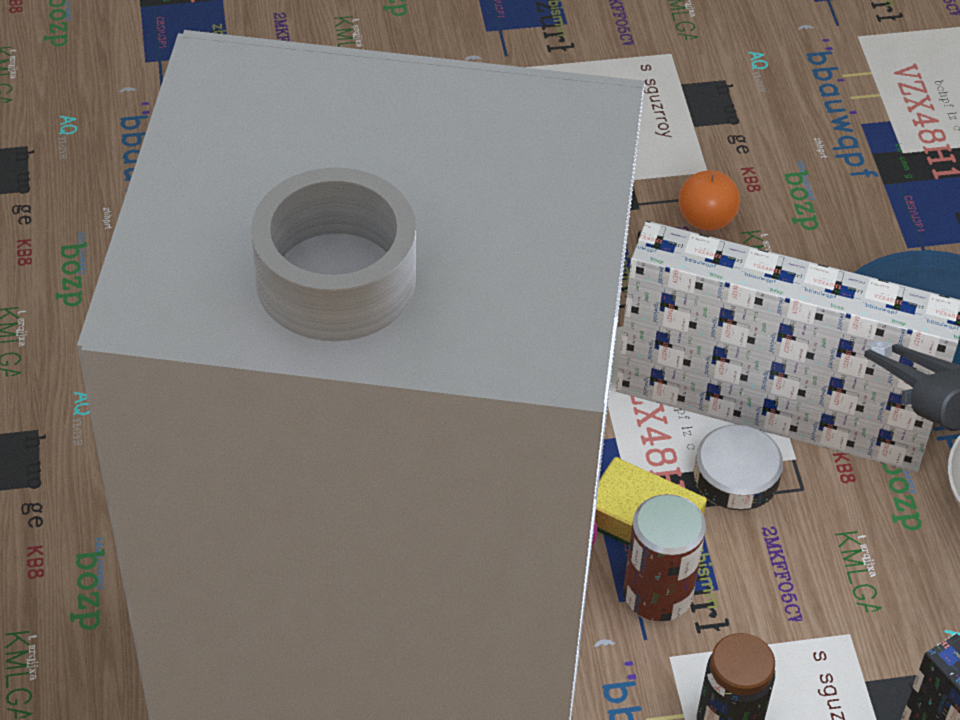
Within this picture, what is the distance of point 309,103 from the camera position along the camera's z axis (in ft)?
4.669

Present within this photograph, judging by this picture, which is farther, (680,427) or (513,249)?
(680,427)

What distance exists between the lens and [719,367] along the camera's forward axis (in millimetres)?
2114

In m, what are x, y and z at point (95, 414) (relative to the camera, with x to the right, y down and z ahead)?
(-0.238, 0.034, 1.337)

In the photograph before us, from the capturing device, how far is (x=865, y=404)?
2087 millimetres

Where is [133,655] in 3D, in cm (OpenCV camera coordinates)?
(-32.0, 27.3, 198.9)

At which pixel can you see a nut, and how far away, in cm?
(881, 347), 191.1 cm

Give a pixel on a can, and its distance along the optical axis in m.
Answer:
(738, 467), 2.096 m

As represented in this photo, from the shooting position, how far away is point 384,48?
8.218ft

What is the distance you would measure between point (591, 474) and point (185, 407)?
0.825 feet

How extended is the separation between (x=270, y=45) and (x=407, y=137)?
126 mm

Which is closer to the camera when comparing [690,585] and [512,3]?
[690,585]

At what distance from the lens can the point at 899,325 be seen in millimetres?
1991

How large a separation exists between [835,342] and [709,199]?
12.41 inches

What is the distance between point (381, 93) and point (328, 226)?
130mm

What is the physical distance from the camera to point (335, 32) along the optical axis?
2.520 metres

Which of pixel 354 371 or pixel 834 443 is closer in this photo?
pixel 354 371

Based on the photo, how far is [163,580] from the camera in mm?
1478

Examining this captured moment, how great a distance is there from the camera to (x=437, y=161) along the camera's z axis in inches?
54.83
